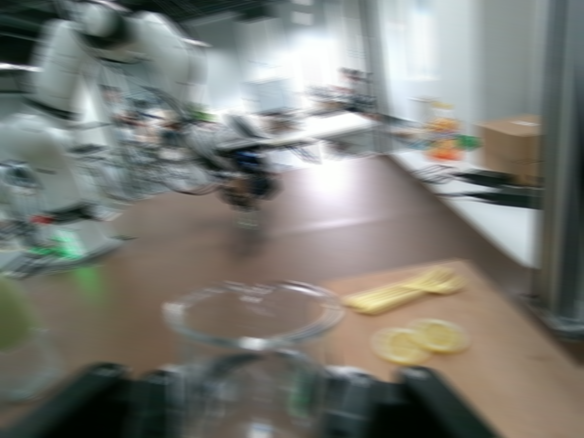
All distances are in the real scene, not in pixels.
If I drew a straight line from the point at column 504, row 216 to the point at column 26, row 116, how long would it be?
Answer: 1.119 m
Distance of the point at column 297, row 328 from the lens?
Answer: 0.141 m
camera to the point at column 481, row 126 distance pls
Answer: 1.073 m
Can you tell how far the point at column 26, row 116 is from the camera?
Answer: 0.836 m
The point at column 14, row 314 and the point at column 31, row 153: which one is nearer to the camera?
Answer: The point at column 14, row 314
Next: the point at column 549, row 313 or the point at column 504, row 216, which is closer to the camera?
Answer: The point at column 549, row 313
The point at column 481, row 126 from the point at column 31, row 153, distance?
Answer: 1.227 m
